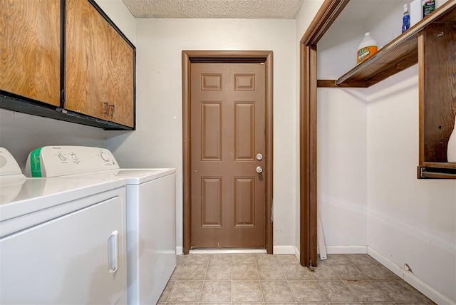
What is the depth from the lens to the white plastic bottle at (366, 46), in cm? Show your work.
Edge pixels: (356, 60), (377, 45)
Actual span across the line of sight ≈ 23.1 cm
Span in the image = √((377 − 356)² + (60 − 45)²) = 26 px
Focal length ≈ 200 px
Distance = focal length × actual span ÷ span in the image = 200 × 23.1 ÷ 26 = 177.7 cm
